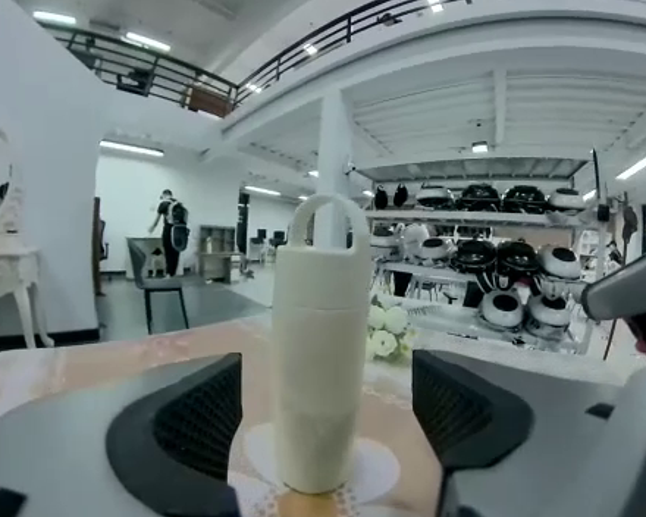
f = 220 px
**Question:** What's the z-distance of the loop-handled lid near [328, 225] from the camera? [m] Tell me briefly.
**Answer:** The camera is separated from the loop-handled lid near [328, 225] by 1.955 meters.

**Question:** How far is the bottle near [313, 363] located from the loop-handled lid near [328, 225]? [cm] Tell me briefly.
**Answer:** From the bottle near [313, 363] to the loop-handled lid near [328, 225] it is 186.9 centimeters.

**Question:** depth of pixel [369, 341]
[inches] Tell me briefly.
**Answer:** In camera coordinates, pixel [369, 341] has a depth of 13.0 inches.

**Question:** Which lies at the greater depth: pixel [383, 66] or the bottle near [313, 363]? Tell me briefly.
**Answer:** From the camera's viewpoint, the farther of pixel [383, 66] and the bottle near [313, 363] is pixel [383, 66].

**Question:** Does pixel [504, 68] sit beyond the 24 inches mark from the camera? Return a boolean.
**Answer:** true

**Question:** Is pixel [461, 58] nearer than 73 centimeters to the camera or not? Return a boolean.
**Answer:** false

